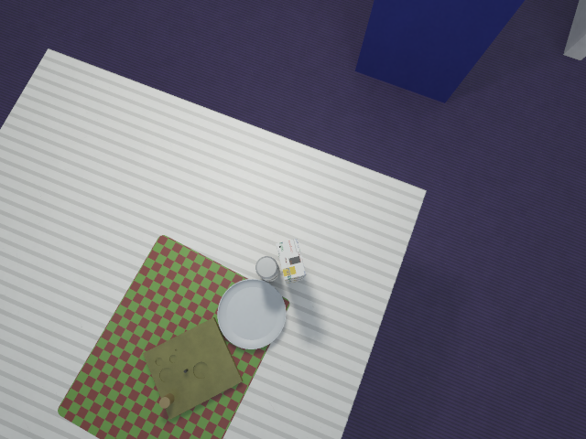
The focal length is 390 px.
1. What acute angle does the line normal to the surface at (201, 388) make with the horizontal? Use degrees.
about 90°
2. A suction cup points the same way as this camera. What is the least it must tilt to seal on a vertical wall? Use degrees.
about 78°
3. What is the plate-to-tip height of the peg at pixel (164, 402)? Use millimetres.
about 36 millimeters
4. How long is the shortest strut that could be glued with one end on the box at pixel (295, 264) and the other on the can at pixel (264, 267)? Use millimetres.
about 7 millimeters
